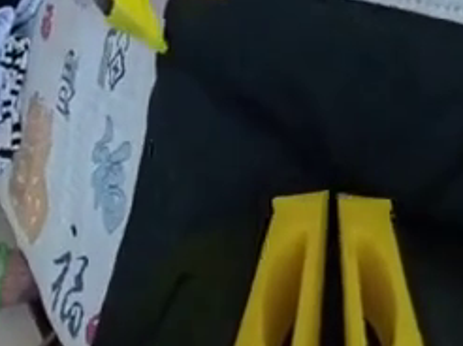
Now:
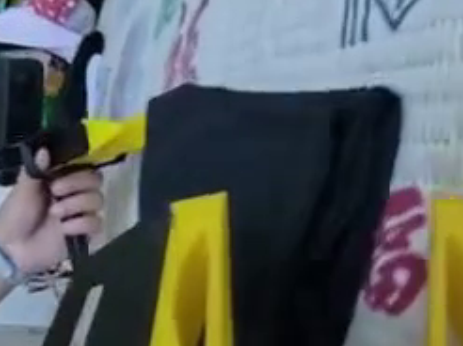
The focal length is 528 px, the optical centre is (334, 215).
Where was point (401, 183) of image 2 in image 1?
out of view
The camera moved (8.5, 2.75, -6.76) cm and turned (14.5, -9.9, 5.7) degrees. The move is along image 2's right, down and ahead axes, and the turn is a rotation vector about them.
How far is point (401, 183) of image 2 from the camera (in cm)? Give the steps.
Match in image 1: out of view, so can't triangulate
Depth: about 16.5 cm
